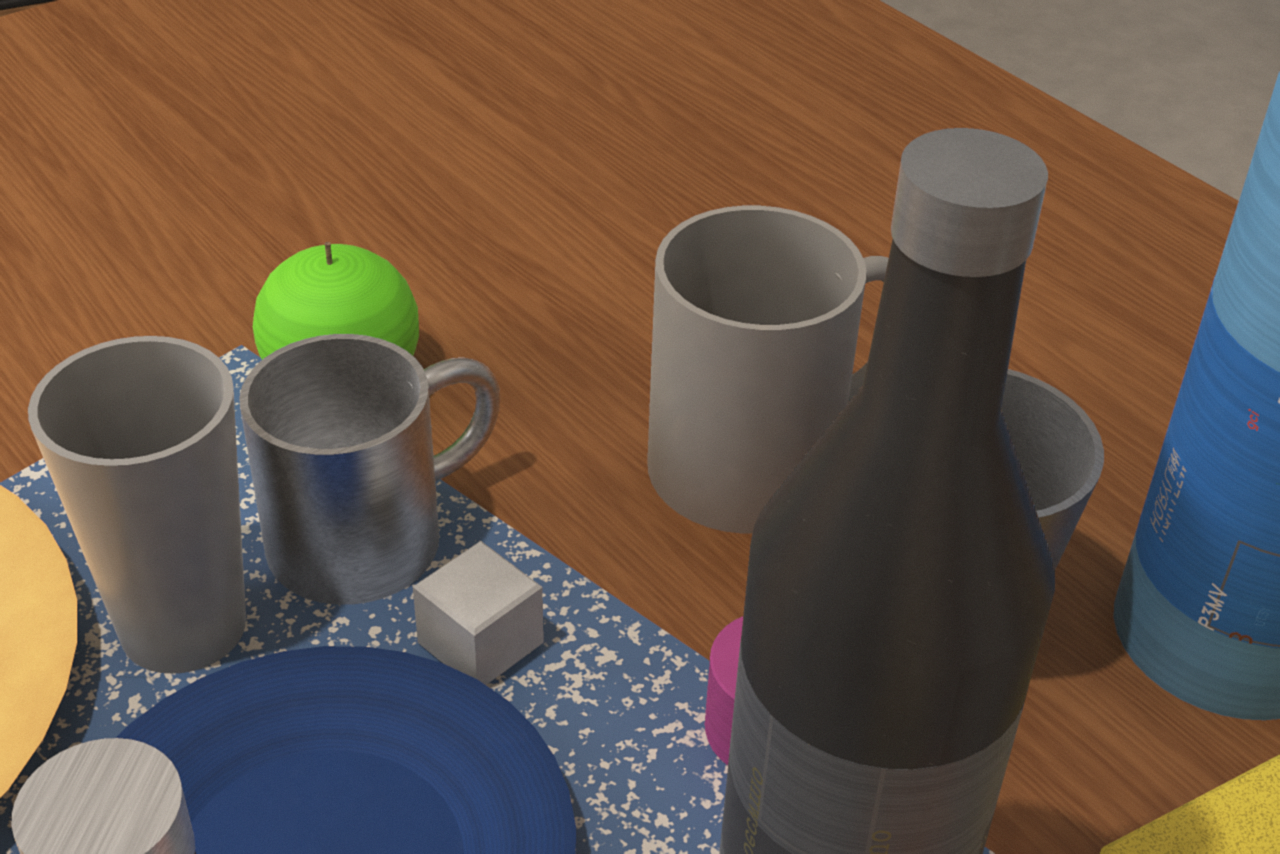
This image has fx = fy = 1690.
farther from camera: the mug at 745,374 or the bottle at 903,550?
mug

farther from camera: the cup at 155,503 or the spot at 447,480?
spot at 447,480

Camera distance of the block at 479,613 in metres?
0.610

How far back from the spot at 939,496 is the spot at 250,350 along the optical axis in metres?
0.391

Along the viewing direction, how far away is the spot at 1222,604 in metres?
0.596

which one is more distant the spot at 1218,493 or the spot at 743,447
spot at 743,447

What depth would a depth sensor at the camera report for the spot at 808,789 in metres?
0.435

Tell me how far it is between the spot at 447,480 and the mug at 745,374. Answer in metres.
0.148

